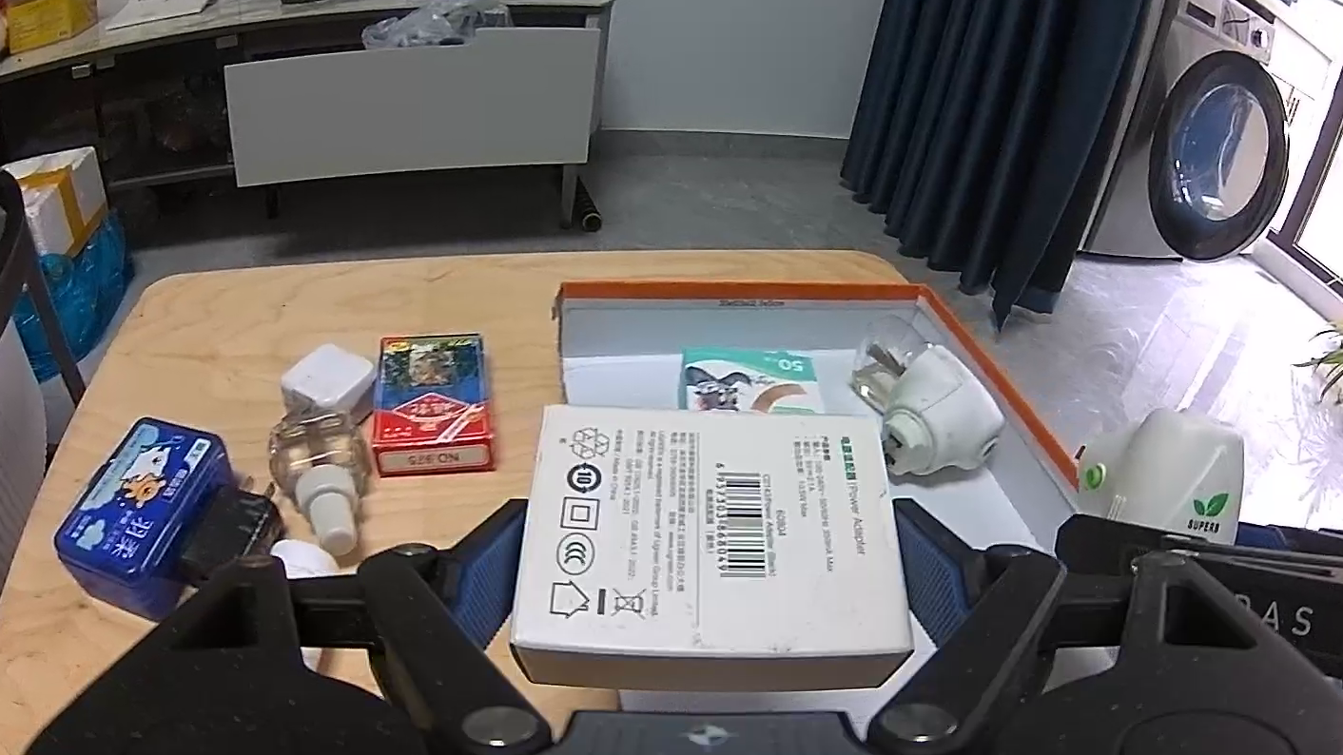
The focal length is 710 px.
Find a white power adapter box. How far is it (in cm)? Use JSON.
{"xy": [711, 535], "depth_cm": 12.8}
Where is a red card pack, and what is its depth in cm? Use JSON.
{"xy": [433, 405], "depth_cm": 32.5}
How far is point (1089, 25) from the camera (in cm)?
98.0
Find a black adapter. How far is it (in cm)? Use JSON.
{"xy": [231, 531], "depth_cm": 23.7}
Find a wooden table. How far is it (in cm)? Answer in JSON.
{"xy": [241, 321], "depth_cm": 37.8}
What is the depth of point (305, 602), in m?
0.085
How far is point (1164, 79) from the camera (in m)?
1.388
